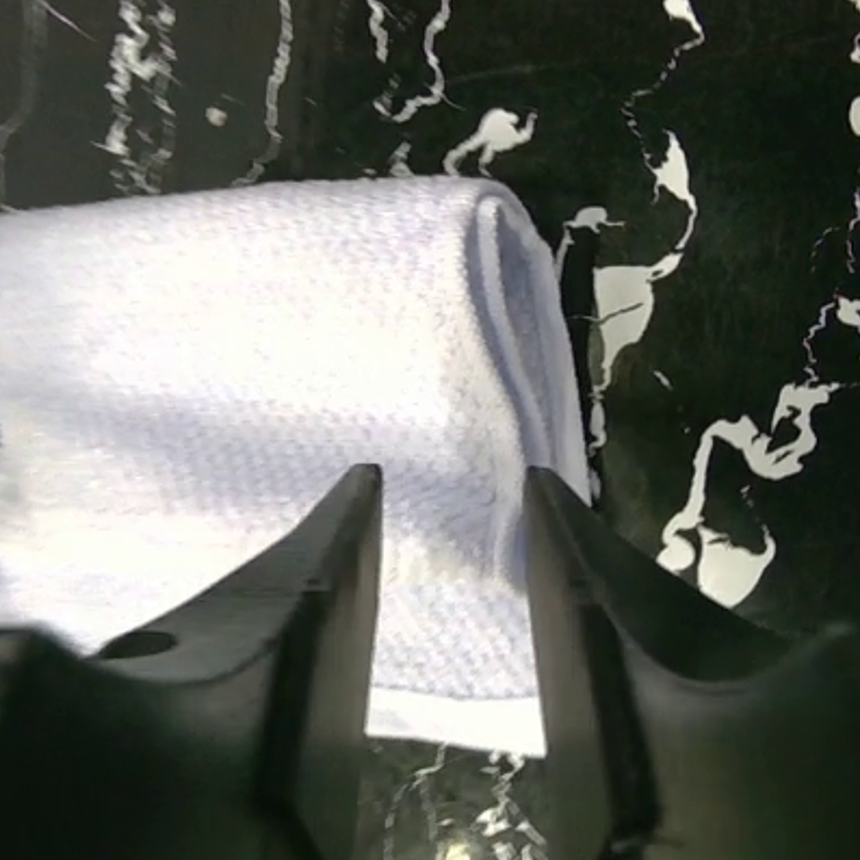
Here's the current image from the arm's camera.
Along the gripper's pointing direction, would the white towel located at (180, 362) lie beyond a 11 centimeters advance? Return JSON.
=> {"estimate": false}
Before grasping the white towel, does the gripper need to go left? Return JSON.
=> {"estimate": true}
